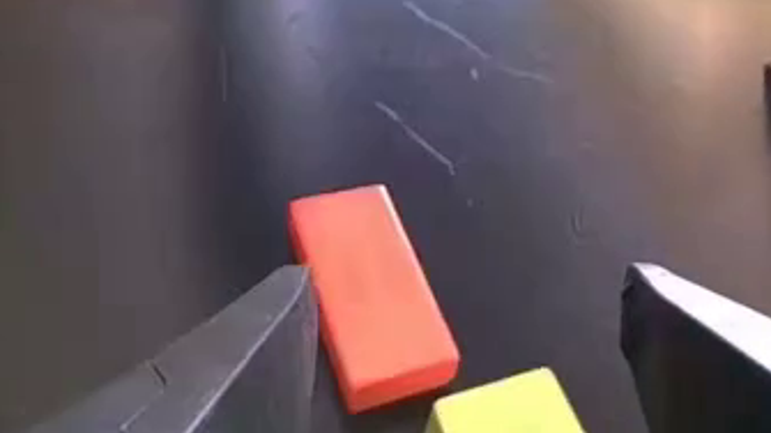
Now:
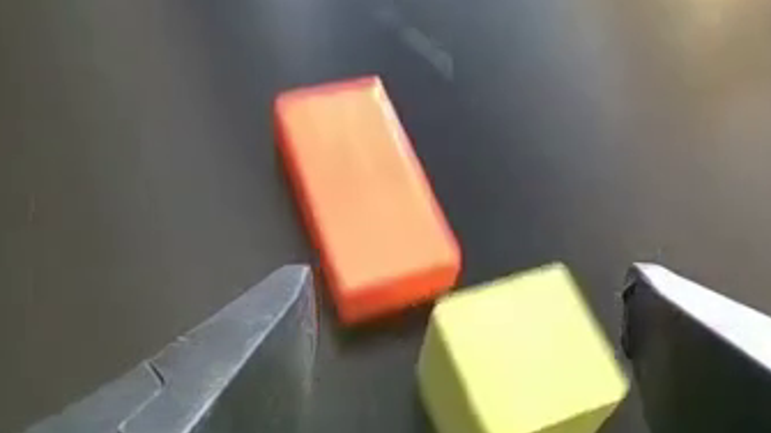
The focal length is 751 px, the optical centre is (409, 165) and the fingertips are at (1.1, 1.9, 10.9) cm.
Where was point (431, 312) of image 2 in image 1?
[431, 408]
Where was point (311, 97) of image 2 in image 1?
[322, 202]
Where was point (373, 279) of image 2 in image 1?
[378, 373]
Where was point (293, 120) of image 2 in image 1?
[305, 222]
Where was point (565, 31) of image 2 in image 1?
[561, 130]
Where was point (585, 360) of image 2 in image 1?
out of view
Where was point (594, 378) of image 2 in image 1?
out of view
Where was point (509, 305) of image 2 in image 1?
[503, 401]
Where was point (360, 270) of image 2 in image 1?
[365, 365]
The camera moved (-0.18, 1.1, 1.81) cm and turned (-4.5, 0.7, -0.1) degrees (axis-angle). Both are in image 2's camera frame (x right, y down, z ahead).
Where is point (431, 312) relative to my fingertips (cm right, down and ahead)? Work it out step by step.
Match in image 1: (431, 408)
Lens distortion: small
Corrected for the turn = (431, 408) rotated by (4.5, -0.7, 0.1) degrees = (421, 344)
Shift in y = 344 - 312 = 32 px
Pixels from centre = 344 - 165 = 179 px
Depth = (focal length × move down - pixels from centre × move ahead) / shift = (751 × 1.1 - 179 × 1.81) / 32 = (826.1 - 323.99) / 32 = 502.11 / 32 = 15.7 cm
Right of the camera = (x - centre x) × depth / focal length = (431 - 409) × 15.7 / 751 = 0.5 cm
Down from the camera = (y - centre y) × depth / focal length = (312 - 165) × 15.7 / 751 = 3.1 cm
Offset = (right, down, depth) - fingertips = (0.5, 3.1, 15.7) - (1.1, 1.9, 10.9) = (-0.6, 1.2, 4.8) cm
Would closing now pinch that exact spot? no
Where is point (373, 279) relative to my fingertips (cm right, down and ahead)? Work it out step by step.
Match in image 1: (378, 373)
Lens distortion: small
Corrected for the turn = (378, 373) rotated by (4.5, -0.7, 0.1) degrees = (369, 311)
Shift in y = 311 - 279 = 32 px
Pixels from centre = 311 - 165 = 146 px
Depth = (focal length × move down - pixels from centre × move ahead) / shift = (751 × 1.1 - 146 × 1.81) / 32 = (826.1 - 264.26) / 32 = 561.84 / 32 = 17.6 cm
Right of the camera = (x - centre x) × depth / focal length = (373 - 409) × 17.6 / 751 = -0.8 cm
Down from the camera = (y - centre y) × depth / focal length = (279 - 165) × 17.6 / 751 = 2.7 cm
Offset = (right, down, depth) - fingertips = (-0.8, 2.7, 17.6) - (1.1, 1.9, 10.9) = (-1.9, 0.8, 6.7) cm
Would closing now pinch that exact spot? no
